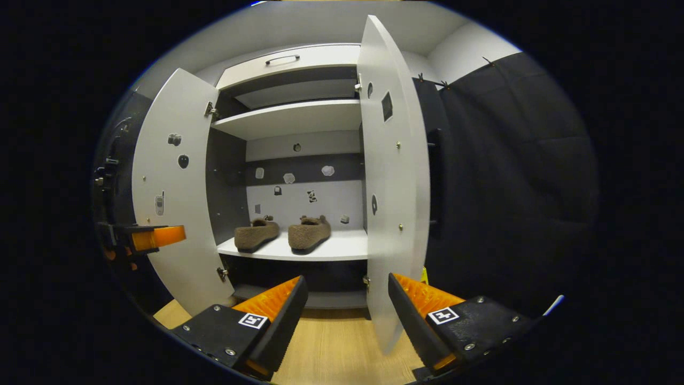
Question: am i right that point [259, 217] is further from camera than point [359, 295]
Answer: Yes.

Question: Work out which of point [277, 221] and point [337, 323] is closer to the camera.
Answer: Point [337, 323].

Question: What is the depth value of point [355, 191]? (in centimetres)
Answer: 70.0 cm.

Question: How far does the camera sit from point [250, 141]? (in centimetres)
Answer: 65.5 cm.

